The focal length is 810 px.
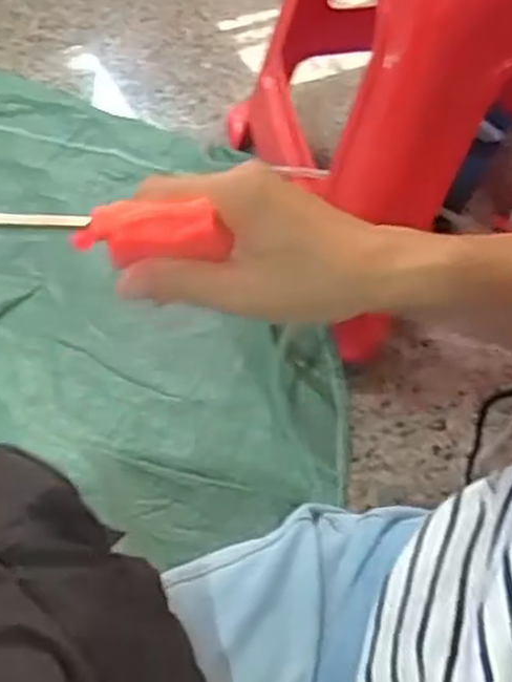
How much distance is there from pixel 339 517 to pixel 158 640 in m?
0.163

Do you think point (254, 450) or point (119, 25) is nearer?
point (254, 450)

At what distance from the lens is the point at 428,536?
456 millimetres

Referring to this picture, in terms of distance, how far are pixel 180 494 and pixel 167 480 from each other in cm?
2.1

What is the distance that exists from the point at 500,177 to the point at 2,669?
0.995 meters

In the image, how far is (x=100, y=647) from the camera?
0.385 meters

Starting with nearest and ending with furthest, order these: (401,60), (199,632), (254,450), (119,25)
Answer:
1. (199,632)
2. (401,60)
3. (254,450)
4. (119,25)

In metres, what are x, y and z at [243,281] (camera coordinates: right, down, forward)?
(-0.006, -0.027, 0.368)

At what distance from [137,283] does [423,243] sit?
0.136 m

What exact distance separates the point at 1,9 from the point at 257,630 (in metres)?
1.042

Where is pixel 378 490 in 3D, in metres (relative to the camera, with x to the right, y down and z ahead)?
(0.123, 0.152, 0.902)

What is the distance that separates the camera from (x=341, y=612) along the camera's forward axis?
0.471m

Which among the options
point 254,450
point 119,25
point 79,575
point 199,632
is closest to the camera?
point 79,575

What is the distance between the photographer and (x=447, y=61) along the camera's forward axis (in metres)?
0.663

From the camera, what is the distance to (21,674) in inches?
14.11

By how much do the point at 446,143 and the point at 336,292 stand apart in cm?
37.6

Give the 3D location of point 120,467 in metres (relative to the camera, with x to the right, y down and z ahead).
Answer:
(-0.147, 0.133, 0.873)

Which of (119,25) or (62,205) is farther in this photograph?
(119,25)

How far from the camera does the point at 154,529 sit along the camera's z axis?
849 mm

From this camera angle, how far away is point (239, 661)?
45.2cm

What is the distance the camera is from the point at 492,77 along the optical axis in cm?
65.5

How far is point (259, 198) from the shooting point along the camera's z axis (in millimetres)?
356
